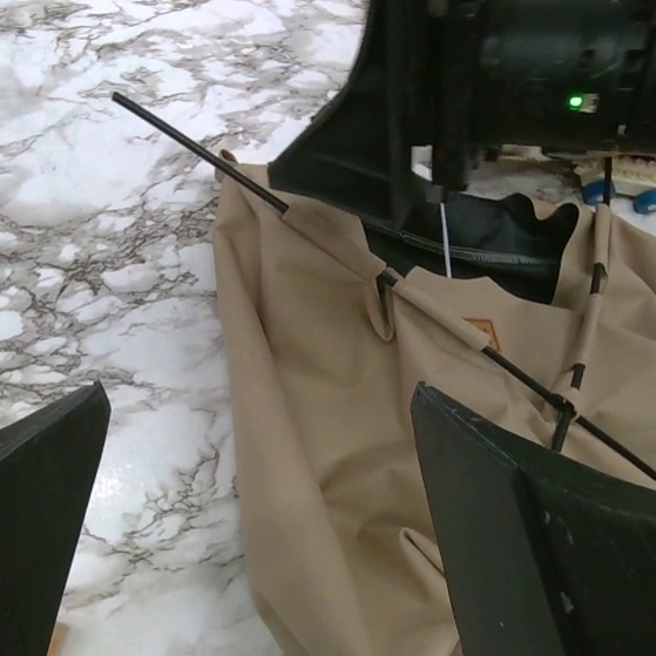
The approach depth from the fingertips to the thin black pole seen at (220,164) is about 8.7 inches.
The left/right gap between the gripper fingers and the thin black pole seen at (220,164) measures 1.3 inches left.
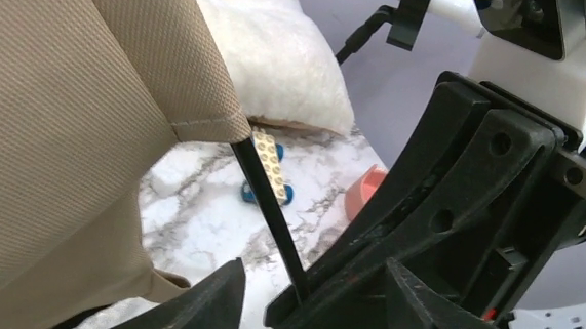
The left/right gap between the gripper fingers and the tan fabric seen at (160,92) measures 1.3 inches left.
